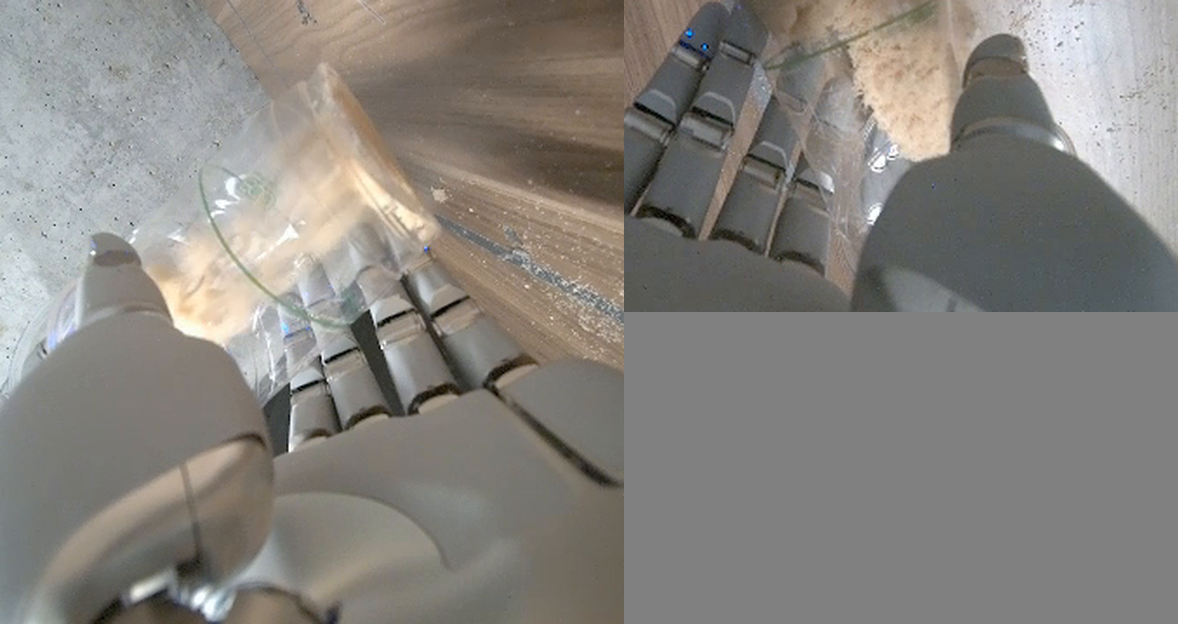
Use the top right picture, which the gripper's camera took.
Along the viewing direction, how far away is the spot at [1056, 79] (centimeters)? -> 36.5
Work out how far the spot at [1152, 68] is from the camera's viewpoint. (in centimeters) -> 35.4
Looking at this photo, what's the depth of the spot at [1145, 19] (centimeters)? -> 34.2
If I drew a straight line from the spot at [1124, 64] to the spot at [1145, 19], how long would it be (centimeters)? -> 3.0
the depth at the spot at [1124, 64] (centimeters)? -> 35.5
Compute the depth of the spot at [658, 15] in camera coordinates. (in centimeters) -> 38.6
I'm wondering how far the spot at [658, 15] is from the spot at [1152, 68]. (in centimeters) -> 42.7
